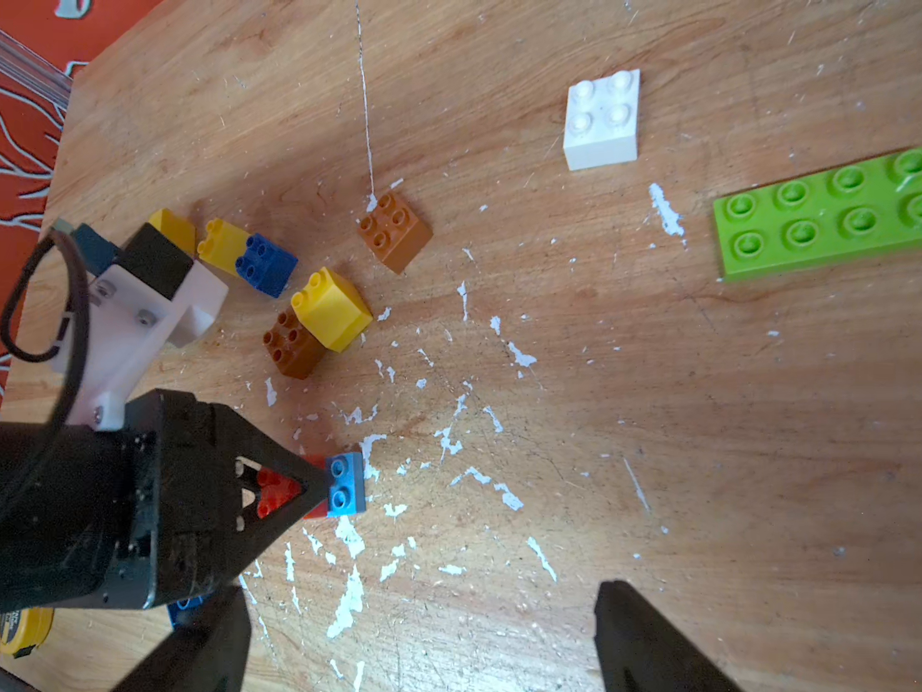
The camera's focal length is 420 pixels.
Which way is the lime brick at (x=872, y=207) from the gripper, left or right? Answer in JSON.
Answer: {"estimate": "right"}
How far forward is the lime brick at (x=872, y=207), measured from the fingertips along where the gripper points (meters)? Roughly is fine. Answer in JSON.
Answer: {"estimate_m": 0.10}
